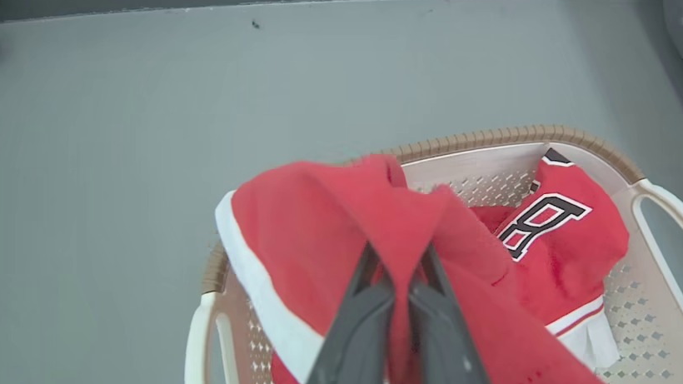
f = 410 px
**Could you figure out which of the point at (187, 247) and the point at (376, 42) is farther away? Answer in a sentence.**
Of the two, the point at (187, 247) and the point at (376, 42), the farther is the point at (376, 42).

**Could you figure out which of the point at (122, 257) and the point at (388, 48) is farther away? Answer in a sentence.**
Of the two, the point at (122, 257) and the point at (388, 48), the farther is the point at (388, 48).

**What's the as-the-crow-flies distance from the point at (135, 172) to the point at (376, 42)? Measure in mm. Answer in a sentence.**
The segment joining the point at (135, 172) and the point at (376, 42) has a length of 299 mm.

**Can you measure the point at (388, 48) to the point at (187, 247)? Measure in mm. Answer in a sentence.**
The direct distance between the point at (388, 48) and the point at (187, 247) works out to 314 mm.

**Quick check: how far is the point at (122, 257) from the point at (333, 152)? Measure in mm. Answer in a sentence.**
The Euclidean distance from the point at (122, 257) to the point at (333, 152) measures 224 mm.

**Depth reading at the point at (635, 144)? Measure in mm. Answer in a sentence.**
From the lens, the point at (635, 144) is about 430 mm away.

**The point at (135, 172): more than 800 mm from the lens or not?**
No.

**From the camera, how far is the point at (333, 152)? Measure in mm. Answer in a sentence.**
The depth of the point at (333, 152) is 436 mm.

